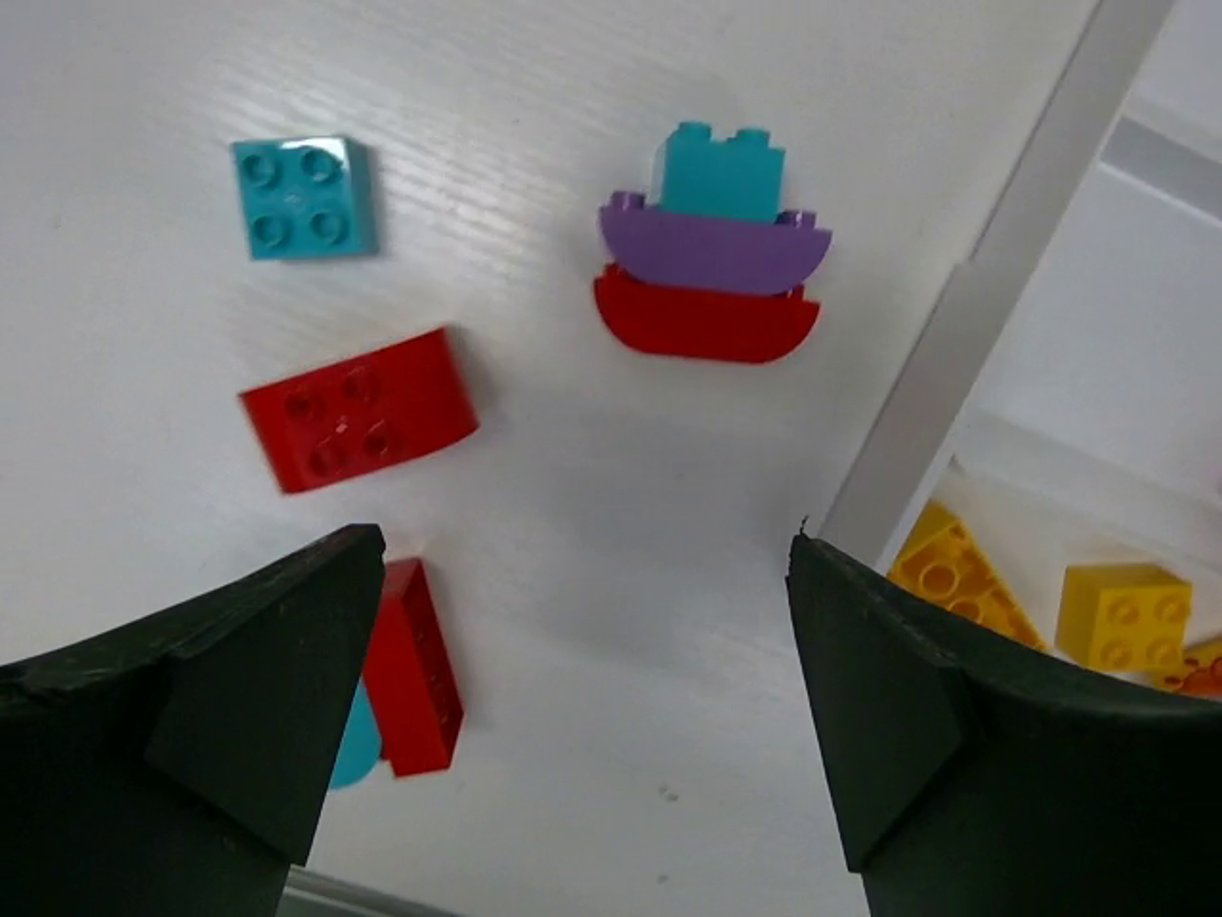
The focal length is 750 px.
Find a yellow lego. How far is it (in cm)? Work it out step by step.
Pixel: (1121, 619)
Endpoints: (1123, 564), (1123, 669)
Size in the image = 669 - 564 = 105 px
Physical size ≈ 3.5 cm
Distance from the camera = focal length * physical size / size in the image = 750 * 3.5 / 105 = 25.0 cm
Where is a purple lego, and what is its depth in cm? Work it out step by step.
Pixel: (669, 249)
Endpoints: (601, 233), (821, 258)
Size in the image = sqrt((821 - 601)^2 + (258 - 233)^2) = 221 px
Physical size ≈ 6.0 cm
Distance from the camera = focal length * physical size / size in the image = 750 * 6.0 / 221 = 20.4 cm
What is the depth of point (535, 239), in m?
0.229
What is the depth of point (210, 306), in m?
0.231
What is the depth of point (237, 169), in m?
0.201
